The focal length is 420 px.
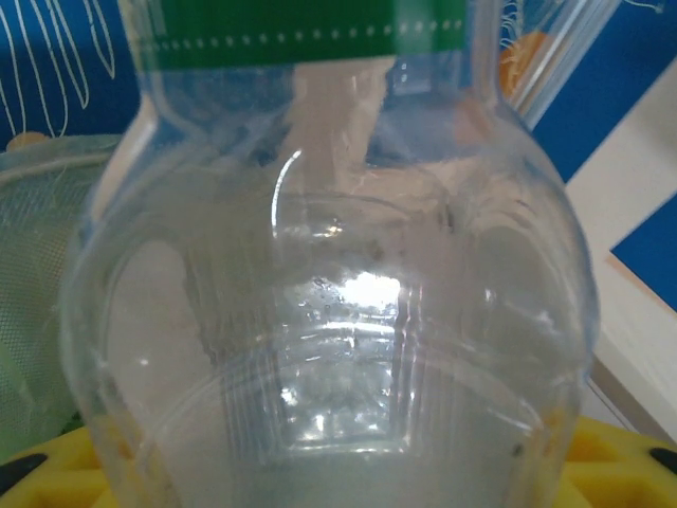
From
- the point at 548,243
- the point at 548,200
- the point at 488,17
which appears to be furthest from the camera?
the point at 548,200

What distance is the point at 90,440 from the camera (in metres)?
0.068

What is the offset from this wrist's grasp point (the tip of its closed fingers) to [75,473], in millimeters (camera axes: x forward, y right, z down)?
(-34, -40, -3)

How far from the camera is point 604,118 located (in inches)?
22.07

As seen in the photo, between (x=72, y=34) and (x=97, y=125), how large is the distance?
0.074 m

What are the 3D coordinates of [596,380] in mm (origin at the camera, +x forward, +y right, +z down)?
(625, 390, 192)

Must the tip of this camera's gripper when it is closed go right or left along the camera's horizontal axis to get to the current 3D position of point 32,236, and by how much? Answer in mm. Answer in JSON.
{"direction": "left", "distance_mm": 190}

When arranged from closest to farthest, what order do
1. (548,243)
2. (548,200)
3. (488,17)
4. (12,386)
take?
1. (12,386)
2. (488,17)
3. (548,243)
4. (548,200)

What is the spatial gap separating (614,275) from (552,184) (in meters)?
0.159

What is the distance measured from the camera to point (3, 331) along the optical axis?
0.265 m

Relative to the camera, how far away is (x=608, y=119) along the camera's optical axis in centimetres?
55.7

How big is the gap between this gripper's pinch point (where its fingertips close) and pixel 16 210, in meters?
0.243

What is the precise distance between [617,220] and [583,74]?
8.20 inches

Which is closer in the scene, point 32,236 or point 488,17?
point 32,236

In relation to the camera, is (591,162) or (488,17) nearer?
(488,17)

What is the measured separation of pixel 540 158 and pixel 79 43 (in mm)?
585

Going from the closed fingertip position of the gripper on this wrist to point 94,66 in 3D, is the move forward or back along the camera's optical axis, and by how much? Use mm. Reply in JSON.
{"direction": "forward", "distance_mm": 213}

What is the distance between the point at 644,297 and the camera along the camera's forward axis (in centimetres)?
57.6

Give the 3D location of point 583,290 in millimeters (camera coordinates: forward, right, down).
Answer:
(572, 338, 51)

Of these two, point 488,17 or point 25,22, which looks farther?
point 488,17

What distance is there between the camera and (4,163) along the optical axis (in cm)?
22.7

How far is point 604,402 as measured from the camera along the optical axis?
59.5 cm

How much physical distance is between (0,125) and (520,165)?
56.3 cm

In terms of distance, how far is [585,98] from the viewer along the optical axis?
574mm

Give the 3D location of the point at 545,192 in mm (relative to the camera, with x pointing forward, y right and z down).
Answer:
(584, 291, -87)

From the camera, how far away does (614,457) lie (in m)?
0.061

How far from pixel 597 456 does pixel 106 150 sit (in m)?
0.280
